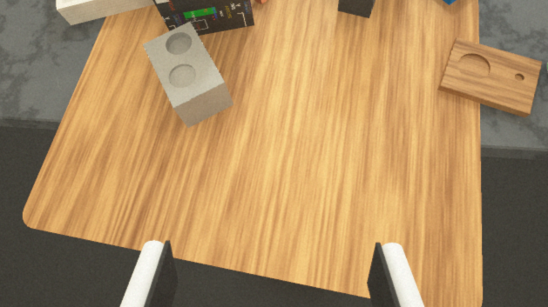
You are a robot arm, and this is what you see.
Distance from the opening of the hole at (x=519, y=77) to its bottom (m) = 0.004
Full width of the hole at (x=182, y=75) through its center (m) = 0.026
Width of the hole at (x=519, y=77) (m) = 0.009
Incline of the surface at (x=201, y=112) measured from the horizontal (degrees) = 90
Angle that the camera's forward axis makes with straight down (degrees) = 19
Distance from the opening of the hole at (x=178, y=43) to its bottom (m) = 0.009
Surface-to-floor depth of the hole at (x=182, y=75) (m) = 0.004
